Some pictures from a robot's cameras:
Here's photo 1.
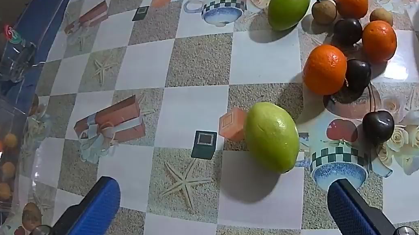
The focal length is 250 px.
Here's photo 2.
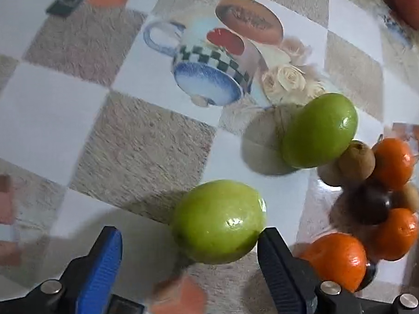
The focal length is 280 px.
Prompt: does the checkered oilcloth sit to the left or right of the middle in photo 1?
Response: Right.

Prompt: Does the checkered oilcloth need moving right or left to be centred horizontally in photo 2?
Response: Right.

